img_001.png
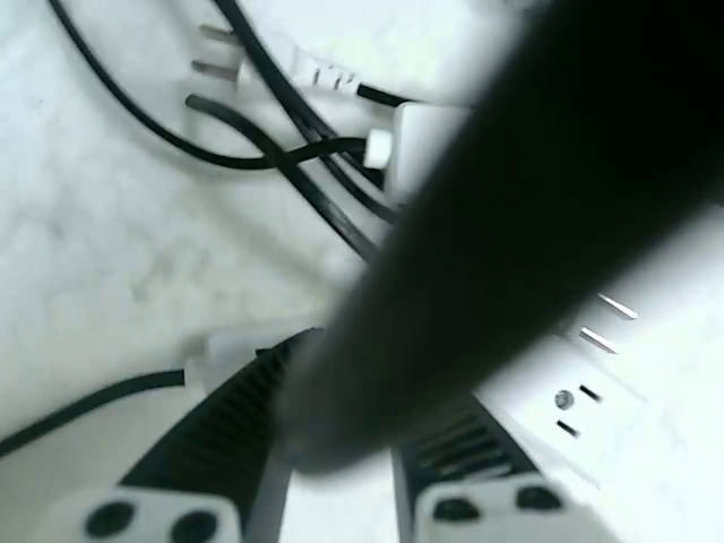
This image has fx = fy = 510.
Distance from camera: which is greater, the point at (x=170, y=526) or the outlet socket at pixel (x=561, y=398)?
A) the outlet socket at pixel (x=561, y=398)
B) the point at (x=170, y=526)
A) the outlet socket at pixel (x=561, y=398)
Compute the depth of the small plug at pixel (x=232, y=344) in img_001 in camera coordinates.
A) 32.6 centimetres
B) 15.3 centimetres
B) 15.3 centimetres
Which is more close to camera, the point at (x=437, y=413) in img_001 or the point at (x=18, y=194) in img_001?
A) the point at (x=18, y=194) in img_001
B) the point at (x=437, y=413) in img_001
B) the point at (x=437, y=413) in img_001
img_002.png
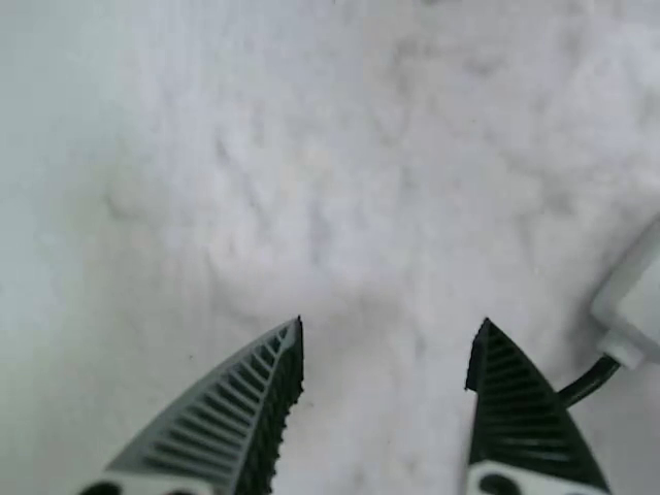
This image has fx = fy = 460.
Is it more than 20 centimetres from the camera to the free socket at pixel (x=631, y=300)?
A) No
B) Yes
A) No
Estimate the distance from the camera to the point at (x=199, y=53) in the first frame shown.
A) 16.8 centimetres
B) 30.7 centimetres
A) 16.8 centimetres
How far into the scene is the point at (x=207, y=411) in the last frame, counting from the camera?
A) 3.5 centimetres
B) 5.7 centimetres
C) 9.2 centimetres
C) 9.2 centimetres
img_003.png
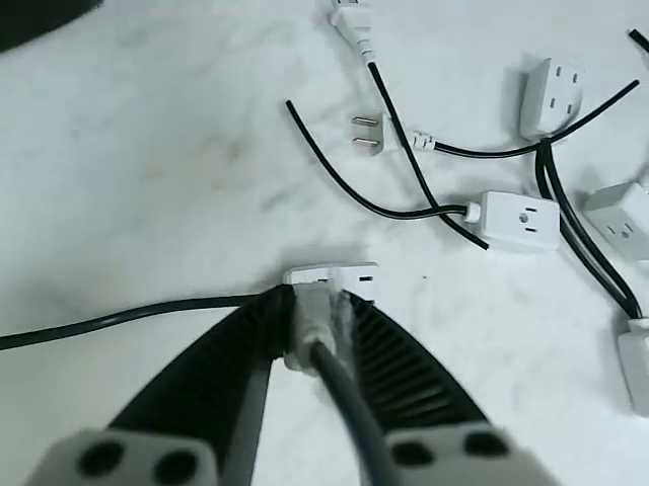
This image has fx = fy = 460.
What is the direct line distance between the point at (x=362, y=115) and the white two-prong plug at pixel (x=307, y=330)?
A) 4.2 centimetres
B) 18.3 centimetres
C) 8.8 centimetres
B) 18.3 centimetres
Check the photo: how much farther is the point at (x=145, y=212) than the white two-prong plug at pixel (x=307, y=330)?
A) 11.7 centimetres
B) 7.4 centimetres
A) 11.7 centimetres
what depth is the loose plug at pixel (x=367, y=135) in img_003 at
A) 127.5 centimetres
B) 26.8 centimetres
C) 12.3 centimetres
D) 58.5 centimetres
B) 26.8 centimetres
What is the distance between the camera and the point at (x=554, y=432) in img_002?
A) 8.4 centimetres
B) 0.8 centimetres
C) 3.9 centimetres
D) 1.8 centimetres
A) 8.4 centimetres
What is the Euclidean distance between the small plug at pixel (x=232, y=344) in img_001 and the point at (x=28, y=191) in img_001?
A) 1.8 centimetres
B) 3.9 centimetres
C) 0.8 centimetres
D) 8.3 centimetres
D) 8.3 centimetres
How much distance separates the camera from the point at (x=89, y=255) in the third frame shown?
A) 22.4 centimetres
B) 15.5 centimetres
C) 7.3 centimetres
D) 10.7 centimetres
A) 22.4 centimetres
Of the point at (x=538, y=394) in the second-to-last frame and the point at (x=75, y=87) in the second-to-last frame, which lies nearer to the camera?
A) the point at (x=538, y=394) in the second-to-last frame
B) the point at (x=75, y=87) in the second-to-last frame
A) the point at (x=538, y=394) in the second-to-last frame
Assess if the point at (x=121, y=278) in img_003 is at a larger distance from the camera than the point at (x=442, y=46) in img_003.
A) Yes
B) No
B) No
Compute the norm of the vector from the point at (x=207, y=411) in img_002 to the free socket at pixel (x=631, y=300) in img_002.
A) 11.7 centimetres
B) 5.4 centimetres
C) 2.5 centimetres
A) 11.7 centimetres
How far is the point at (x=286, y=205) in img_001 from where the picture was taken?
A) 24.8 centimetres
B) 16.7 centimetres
B) 16.7 centimetres
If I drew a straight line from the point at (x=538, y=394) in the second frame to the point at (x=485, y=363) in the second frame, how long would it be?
1.3 centimetres
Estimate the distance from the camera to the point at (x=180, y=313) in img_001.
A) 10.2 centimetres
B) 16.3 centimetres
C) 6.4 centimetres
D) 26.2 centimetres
B) 16.3 centimetres
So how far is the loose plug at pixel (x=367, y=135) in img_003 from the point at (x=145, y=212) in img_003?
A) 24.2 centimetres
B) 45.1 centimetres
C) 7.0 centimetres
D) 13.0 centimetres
D) 13.0 centimetres
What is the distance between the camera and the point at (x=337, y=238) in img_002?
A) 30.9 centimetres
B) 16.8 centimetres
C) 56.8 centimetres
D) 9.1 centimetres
B) 16.8 centimetres
